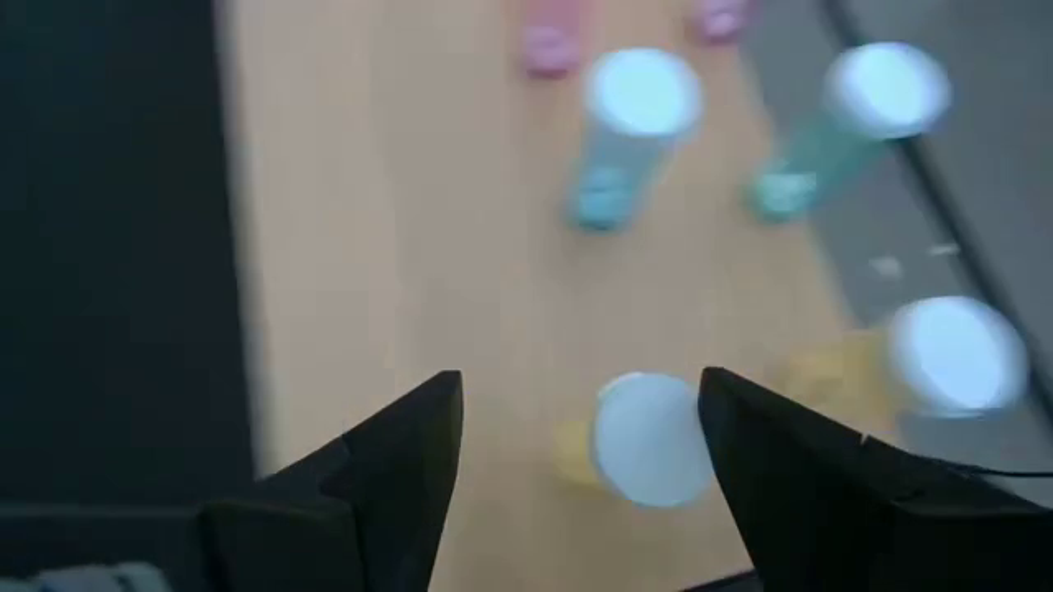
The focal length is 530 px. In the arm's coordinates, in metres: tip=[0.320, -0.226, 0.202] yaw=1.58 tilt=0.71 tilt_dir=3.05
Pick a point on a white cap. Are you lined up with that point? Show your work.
White cap: at (649, 441)
Where the gripper would land if lowered straight down: (546, 425)
Error right in the image ≈ 0.015 m
Error up in the image ≈ -0.010 m
Image right, in the arm's axes = (cos(yaw), sin(yaw)) = (cos(1.58), sin(1.58)) = (-0.009, 1.000)
Image up, in the arm's axes = (-sin(yaw), cos(yaw)) = (-1.000, -0.009)
Move = error right × image right + error up × image up = 0.015 × (-0.009, 1.000) + (-0.010) × (-1.000, -0.009) = (0.010, 0.015) m
Goal = tip + move = (0.320, -0.226) + (0.010, 0.015) = (0.330, -0.211) m
Length of the move = √(0.010² + 0.015²) = 0.018 m
Lined up (within 0.02 m)? 0.018 < 0.02, so yes
